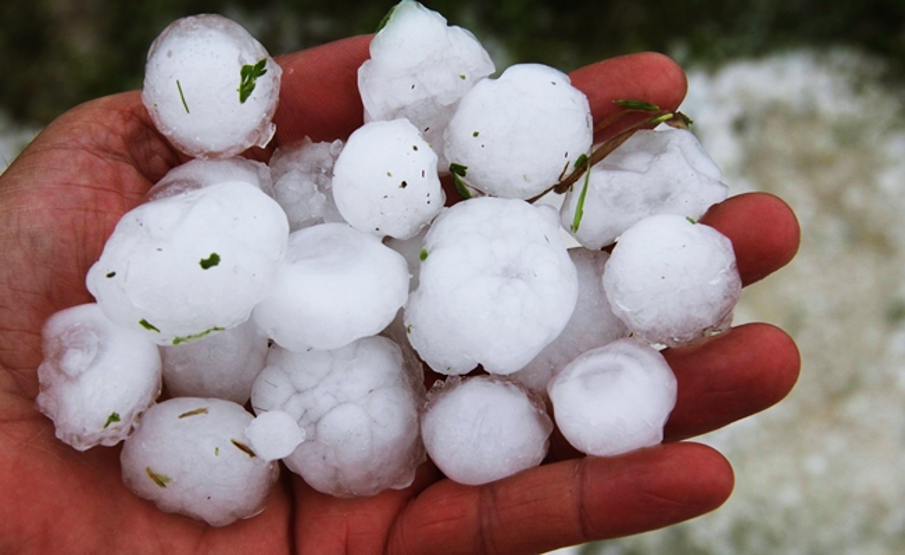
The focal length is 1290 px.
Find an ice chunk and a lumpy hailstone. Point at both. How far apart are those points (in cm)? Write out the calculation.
Ice chunk: at (347, 415), depth ~ 25.7 cm
Lumpy hailstone: at (190, 262), depth ~ 23.9 cm
Difference in the image plane ~ 4.1 cm
Depth difference = 25.7 - 23.9 = 1.8 cm
Distance = sqrt(difference in the image plane**2 + depth difference**2) = sqrt(4.1**2 + 1.8**2) = 4.5 cm
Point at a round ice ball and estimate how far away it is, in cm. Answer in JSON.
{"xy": [197, 461], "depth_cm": 25.5}
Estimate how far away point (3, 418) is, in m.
0.253
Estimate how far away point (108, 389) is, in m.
0.250
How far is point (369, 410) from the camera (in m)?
0.259
